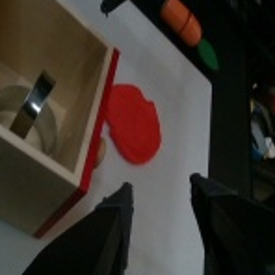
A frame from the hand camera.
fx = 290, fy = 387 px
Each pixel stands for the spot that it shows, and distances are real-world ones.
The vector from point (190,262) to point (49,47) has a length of 9 inches.
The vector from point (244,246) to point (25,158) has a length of 6 inches.
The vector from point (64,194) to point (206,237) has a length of 4 inches.
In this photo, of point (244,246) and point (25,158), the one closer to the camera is point (244,246).
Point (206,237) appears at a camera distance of 5 inches.
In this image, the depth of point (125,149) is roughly 13 inches.
